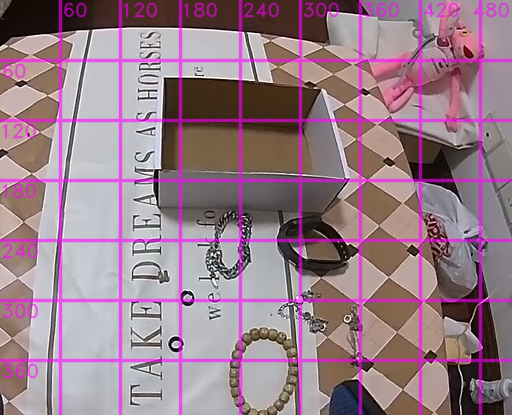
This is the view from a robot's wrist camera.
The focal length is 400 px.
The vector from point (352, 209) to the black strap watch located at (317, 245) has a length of 7 cm.
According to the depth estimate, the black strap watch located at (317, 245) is 41 cm from the camera.
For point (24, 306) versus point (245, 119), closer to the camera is point (24, 306).
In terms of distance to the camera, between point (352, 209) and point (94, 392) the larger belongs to point (352, 209).
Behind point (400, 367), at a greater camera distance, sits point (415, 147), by 60 cm.
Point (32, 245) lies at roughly 34 cm from the camera.
